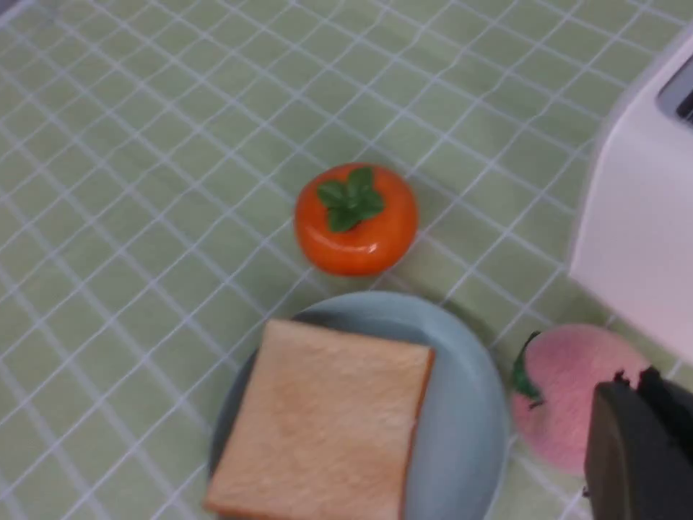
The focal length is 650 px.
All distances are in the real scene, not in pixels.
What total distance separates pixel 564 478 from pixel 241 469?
195 mm

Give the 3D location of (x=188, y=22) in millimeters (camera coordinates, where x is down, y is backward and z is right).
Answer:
(-259, -731, -171)

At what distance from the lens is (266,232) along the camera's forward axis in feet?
1.79

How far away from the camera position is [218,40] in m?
0.70

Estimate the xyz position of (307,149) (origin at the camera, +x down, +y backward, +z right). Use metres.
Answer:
(-0.098, -0.584, -0.035)

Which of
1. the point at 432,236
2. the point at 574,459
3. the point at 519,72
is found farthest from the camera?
the point at 519,72

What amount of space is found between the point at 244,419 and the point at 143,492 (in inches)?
3.94

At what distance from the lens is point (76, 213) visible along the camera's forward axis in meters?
0.61

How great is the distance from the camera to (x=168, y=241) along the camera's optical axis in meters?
0.57

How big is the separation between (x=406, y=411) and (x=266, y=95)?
1.182 feet

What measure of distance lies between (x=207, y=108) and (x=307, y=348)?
1.042 feet

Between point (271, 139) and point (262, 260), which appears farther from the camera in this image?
point (271, 139)

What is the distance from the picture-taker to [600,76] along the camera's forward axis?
21.29 inches

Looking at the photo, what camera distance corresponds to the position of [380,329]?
1.508 ft

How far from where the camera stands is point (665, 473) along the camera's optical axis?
82 mm

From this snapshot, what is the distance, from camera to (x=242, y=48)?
0.68 metres

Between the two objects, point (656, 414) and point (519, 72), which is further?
point (519, 72)

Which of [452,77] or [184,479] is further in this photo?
[452,77]

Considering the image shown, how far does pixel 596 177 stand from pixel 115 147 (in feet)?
1.57

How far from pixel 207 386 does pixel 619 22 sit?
460mm

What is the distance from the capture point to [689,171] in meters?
0.29

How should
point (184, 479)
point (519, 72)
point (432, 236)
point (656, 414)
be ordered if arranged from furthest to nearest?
point (519, 72) → point (432, 236) → point (184, 479) → point (656, 414)

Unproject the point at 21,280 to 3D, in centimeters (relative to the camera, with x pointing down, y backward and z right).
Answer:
(1.8, -58.7, -28.2)
